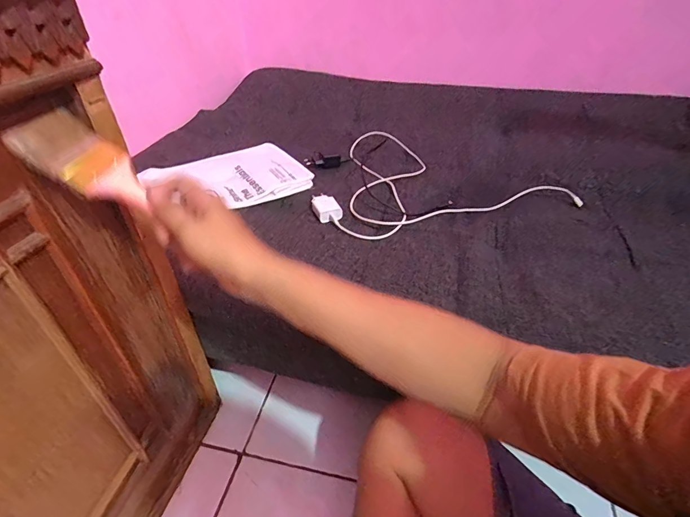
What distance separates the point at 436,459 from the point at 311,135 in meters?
0.826

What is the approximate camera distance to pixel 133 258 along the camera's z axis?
1.609ft

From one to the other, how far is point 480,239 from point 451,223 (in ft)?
0.202

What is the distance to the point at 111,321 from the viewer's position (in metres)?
0.464

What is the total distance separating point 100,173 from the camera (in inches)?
14.16

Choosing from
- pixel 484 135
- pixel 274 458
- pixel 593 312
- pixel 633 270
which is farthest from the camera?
pixel 484 135

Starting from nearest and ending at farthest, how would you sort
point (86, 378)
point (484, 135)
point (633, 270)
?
point (86, 378) < point (633, 270) < point (484, 135)

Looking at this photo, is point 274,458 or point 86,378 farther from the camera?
point 274,458

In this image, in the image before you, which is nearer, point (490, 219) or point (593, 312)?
point (593, 312)

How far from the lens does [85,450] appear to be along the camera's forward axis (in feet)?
1.487

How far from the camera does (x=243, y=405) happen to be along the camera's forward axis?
2.475 ft

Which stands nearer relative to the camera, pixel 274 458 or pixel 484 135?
pixel 274 458

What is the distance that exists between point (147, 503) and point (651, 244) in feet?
3.050

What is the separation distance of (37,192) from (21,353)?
152mm

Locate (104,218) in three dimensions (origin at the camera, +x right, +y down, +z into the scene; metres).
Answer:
(-0.273, -0.046, 0.437)

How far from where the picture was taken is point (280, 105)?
1.060 metres

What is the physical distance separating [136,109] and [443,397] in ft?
3.517

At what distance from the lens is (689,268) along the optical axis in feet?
1.959

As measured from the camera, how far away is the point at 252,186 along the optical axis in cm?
77.3

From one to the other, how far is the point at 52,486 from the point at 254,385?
15.54 inches

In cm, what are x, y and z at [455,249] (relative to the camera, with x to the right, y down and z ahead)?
(18.3, -1.6, 63.5)

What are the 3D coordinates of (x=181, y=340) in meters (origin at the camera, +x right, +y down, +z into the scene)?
(-0.256, 0.128, 0.605)

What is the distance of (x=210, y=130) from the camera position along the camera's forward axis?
1062 millimetres
